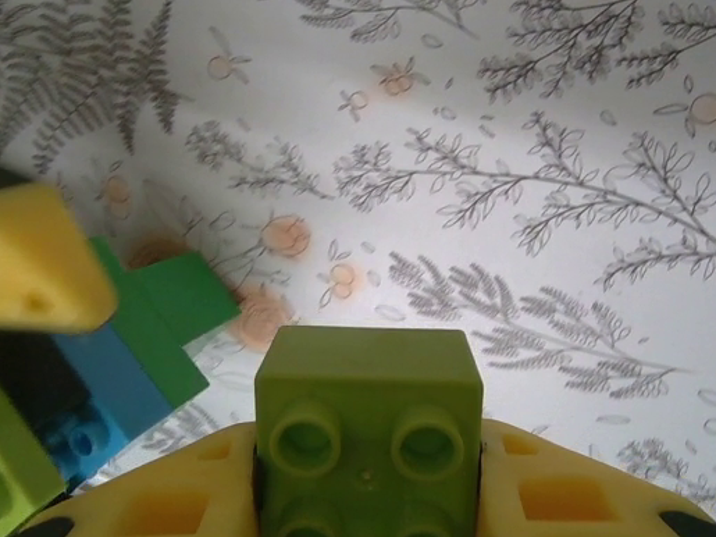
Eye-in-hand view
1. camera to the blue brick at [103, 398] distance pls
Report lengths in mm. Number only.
144
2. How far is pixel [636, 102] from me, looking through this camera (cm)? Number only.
16.6
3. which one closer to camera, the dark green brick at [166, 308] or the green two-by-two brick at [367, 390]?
green two-by-two brick
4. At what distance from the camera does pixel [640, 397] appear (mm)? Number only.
196
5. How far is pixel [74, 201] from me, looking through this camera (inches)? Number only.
8.8
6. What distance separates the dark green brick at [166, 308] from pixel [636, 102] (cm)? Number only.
16.7
